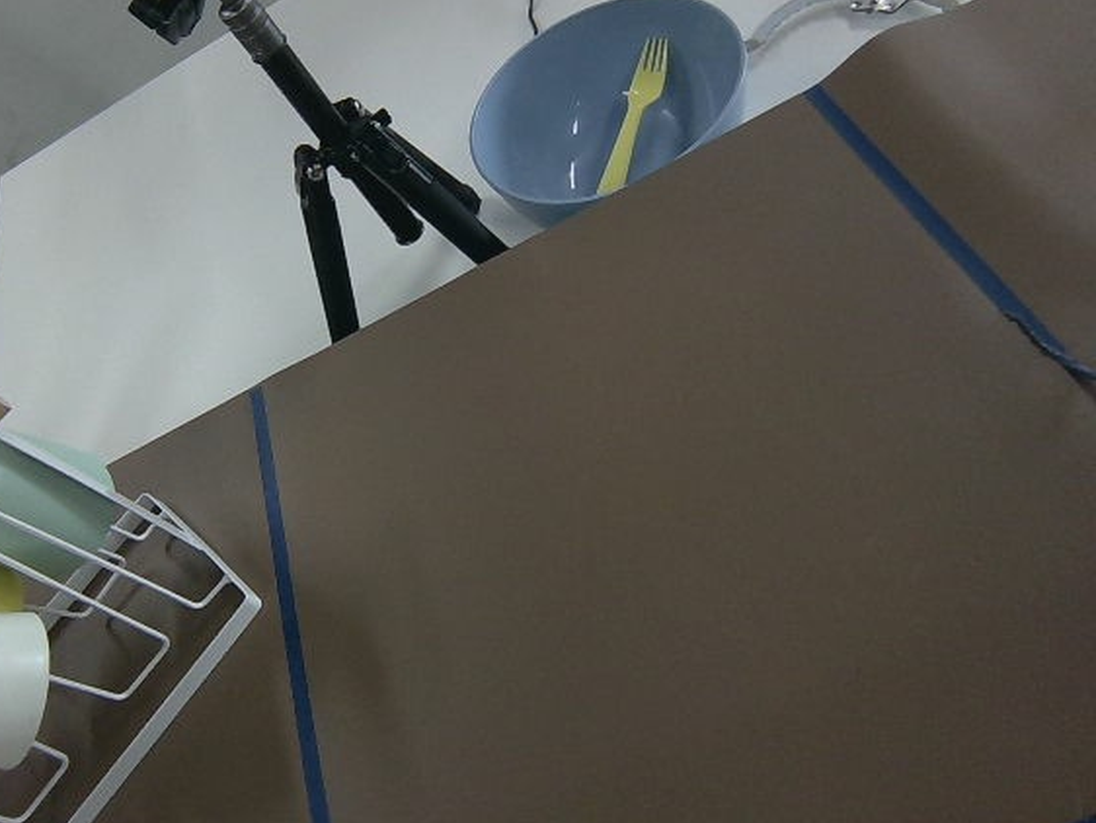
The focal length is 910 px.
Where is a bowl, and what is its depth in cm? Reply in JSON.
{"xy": [547, 116], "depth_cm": 68.6}
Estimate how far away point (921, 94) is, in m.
0.498
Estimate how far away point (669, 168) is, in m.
0.549
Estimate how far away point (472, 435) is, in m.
0.514
